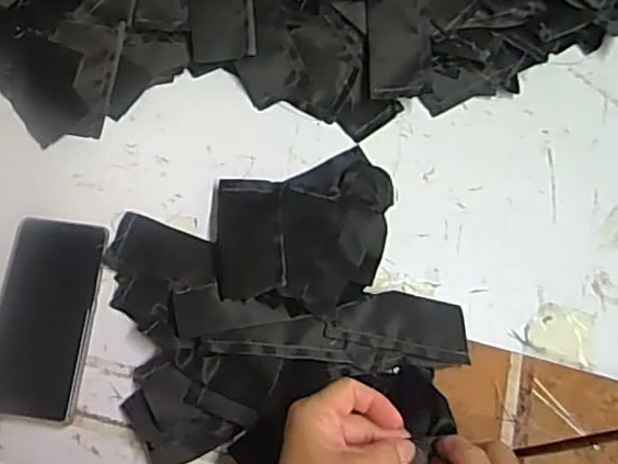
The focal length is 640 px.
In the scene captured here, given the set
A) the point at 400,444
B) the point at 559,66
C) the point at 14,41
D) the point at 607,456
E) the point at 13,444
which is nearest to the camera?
the point at 400,444

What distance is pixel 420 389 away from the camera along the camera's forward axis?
459 mm

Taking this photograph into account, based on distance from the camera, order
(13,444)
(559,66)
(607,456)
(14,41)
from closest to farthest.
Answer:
(13,444) → (607,456) → (14,41) → (559,66)

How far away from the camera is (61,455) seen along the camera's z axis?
0.462 m

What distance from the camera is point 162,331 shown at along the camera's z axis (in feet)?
1.580

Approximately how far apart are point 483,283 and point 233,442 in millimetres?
247

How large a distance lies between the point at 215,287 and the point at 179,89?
20.1 cm

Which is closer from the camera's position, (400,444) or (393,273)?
(400,444)

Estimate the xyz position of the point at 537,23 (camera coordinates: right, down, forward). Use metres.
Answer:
(0.202, -0.188, 0.625)

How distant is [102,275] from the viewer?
0.513 m

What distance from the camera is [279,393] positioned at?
473mm

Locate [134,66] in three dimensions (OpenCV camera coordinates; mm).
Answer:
(-163, -153, 583)

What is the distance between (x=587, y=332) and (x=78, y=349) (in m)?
0.413

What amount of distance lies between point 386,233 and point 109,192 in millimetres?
244

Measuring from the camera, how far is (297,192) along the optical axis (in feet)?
1.806

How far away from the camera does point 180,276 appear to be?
51.4cm

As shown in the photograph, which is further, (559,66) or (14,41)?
(559,66)

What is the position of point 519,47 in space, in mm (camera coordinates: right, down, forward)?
(188, -167, 628)

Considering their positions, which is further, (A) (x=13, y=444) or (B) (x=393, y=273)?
(B) (x=393, y=273)

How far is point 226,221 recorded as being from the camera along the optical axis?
533 millimetres

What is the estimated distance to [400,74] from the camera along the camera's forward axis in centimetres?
59.3

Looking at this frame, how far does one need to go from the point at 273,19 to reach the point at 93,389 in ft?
1.195

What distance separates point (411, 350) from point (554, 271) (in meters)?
0.160
